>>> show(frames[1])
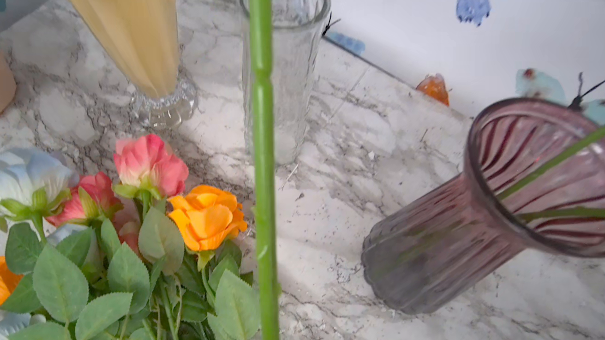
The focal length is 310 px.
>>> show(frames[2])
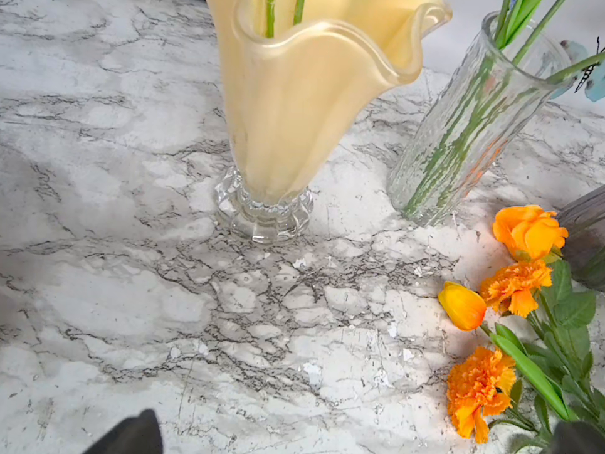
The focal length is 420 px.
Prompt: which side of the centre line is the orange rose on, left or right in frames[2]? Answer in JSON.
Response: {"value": "right"}

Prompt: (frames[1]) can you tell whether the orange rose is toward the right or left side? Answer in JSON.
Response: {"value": "left"}

